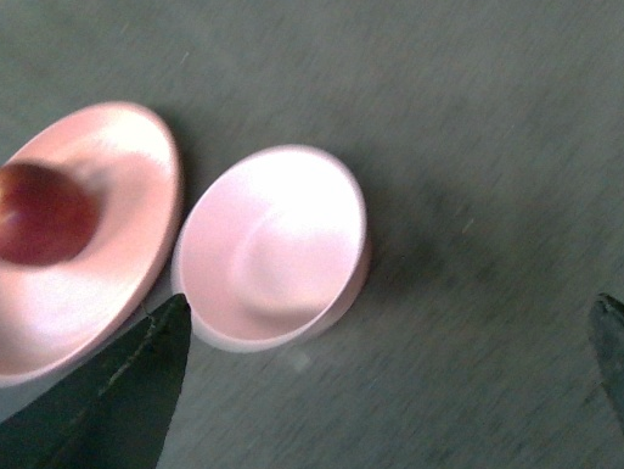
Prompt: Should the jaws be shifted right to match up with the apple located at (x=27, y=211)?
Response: no

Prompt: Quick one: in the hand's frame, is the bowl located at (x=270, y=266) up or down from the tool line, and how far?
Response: down 132 millimetres

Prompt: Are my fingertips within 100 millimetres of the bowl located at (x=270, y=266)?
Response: no

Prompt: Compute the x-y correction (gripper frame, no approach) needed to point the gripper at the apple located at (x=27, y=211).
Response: left 248 millimetres; down 116 millimetres

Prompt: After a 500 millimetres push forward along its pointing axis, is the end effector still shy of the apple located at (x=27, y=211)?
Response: no

